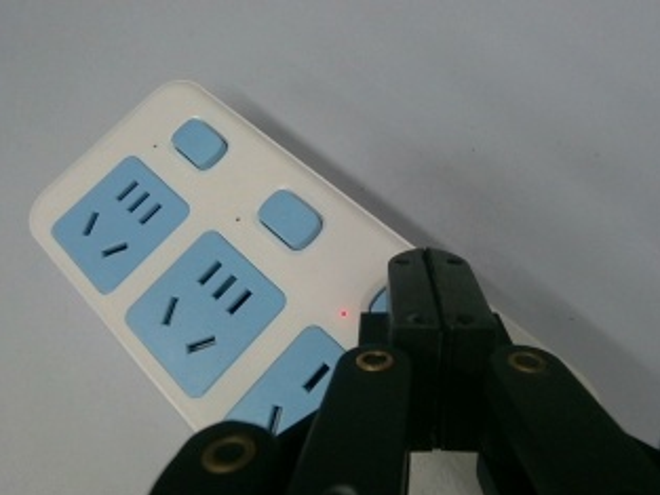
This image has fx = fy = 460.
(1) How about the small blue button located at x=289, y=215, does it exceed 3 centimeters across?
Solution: nope
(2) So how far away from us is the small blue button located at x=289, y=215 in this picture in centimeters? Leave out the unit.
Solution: 12.2
